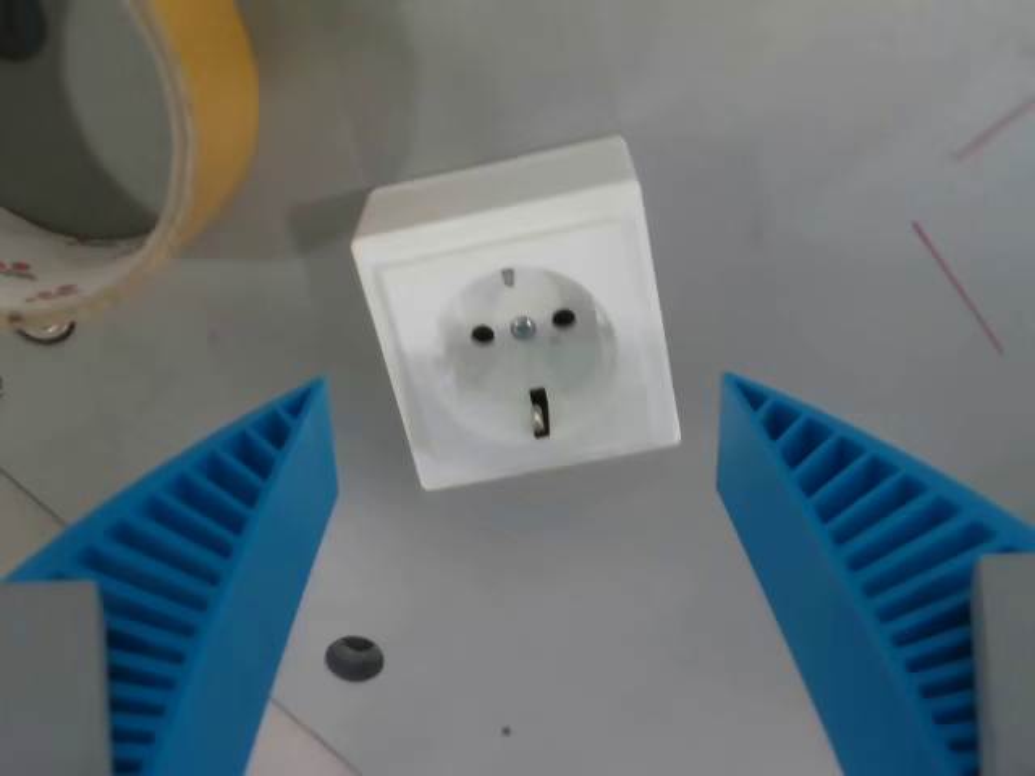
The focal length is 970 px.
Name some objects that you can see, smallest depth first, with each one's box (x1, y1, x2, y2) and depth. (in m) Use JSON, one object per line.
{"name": "yellow tape roll", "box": [0, 0, 259, 328], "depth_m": 0.192}
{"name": "white power socket", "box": [353, 137, 681, 490], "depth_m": 0.220}

